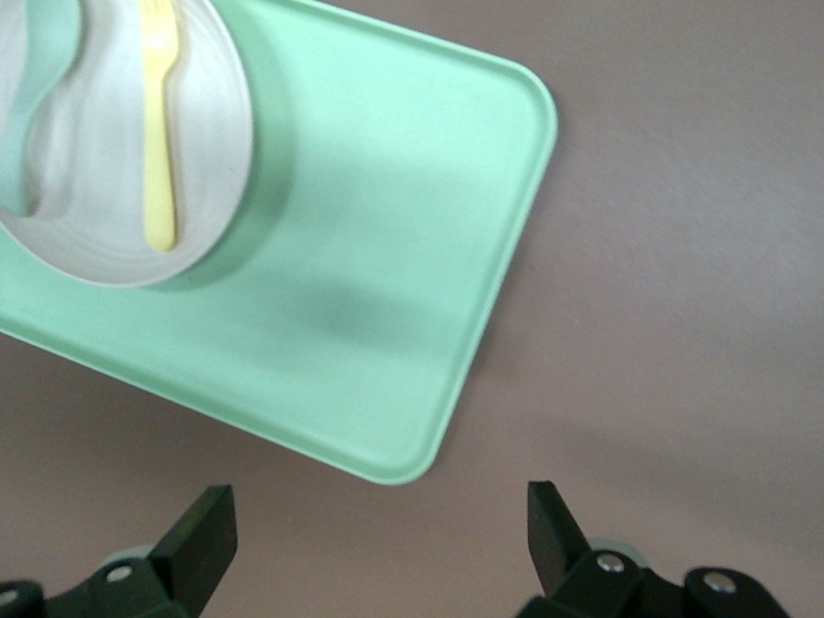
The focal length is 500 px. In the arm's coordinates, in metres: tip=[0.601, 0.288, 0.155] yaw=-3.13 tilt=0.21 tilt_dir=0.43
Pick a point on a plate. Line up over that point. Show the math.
Plate: at (81, 228)
Spot straight below the gripper: (442, 359)
Gap right in the image: about -0.238 m
Gap up in the image: about 0.082 m
Image right, in the arm's axes = (cos(yaw), sin(yaw)) = (cos(-3.13), sin(-3.13)) = (-1.000, -0.012)
Image up, in the arm's axes = (-sin(yaw), cos(yaw)) = (0.012, -1.000)
Move = gap right * image right + gap up * image up = -0.238 * (-1.000, -0.012) + 0.082 * (0.012, -1.000) = (0.239, -0.079) m
Goal = tip + move = (0.601, 0.288) + (0.239, -0.079) = (0.840, 0.209) m
Distance to move = sqrt(0.239^2 + (-0.079)^2) = 0.252 m
Already lined up (within 0.02 m)? 0.252 >= 0.02, so no
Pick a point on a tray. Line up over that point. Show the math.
Tray: at (325, 331)
Spot straight below the gripper: (442, 359)
Gap right in the image: about -0.076 m
Gap up in the image: about 0.015 m
Image right, in the arm's axes = (cos(yaw), sin(yaw)) = (cos(-3.13), sin(-3.13)) = (-1.000, -0.012)
Image up, in the arm's axes = (-sin(yaw), cos(yaw)) = (0.012, -1.000)
Move = gap right * image right + gap up * image up = -0.076 * (-1.000, -0.012) + 0.015 * (0.012, -1.000) = (0.076, -0.014) m
Goal = tip + move = (0.601, 0.288) + (0.076, -0.014) = (0.677, 0.274) m
Distance to move = sqrt(0.076^2 + (-0.014)^2) = 0.077 m
Already lined up (within 0.02 m)? 0.077 >= 0.02, so no
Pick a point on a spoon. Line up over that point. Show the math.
Spoon: at (58, 39)
Spot straight below the gripper: (442, 359)
Gap right in the image: about -0.222 m
Gap up in the image: about 0.192 m
Image right, in the arm's axes = (cos(yaw), sin(yaw)) = (cos(-3.13), sin(-3.13)) = (-1.000, -0.012)
Image up, in the arm's axes = (-sin(yaw), cos(yaw)) = (0.012, -1.000)
Move = gap right * image right + gap up * image up = -0.222 * (-1.000, -0.012) + 0.192 * (0.012, -1.000) = (0.224, -0.189) m
Goal = tip + move = (0.601, 0.288) + (0.224, -0.189) = (0.825, 0.099) m
Distance to move = sqrt(0.224^2 + (-0.189)^2) = 0.293 m
Already lined up (within 0.02 m)? 0.293 >= 0.02, so no
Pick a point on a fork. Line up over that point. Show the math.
Fork: at (159, 22)
Spot straight below the gripper: (442, 359)
Gap right in the image: about -0.159 m
Gap up in the image: about 0.197 m
Image right, in the arm's axes = (cos(yaw), sin(yaw)) = (cos(-3.13), sin(-3.13)) = (-1.000, -0.012)
Image up, in the arm's axes = (-sin(yaw), cos(yaw)) = (0.012, -1.000)
Move = gap right * image right + gap up * image up = -0.159 * (-1.000, -0.012) + 0.197 * (0.012, -1.000) = (0.161, -0.195) m
Goal = tip + move = (0.601, 0.288) + (0.161, -0.195) = (0.762, 0.093) m
Distance to move = sqrt(0.161^2 + (-0.195)^2) = 0.253 m
Already lined up (within 0.02 m)? 0.253 >= 0.02, so no
